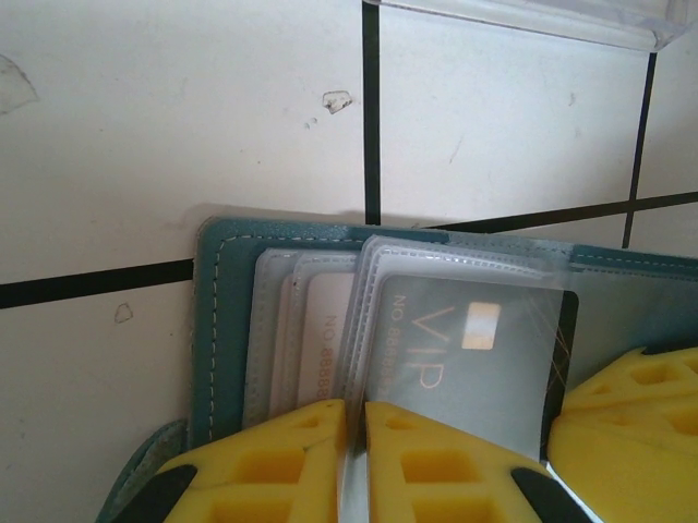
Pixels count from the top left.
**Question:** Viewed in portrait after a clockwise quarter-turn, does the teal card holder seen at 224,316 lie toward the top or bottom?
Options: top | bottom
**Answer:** top

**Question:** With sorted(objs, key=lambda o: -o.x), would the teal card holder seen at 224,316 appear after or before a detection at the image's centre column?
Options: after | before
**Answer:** after

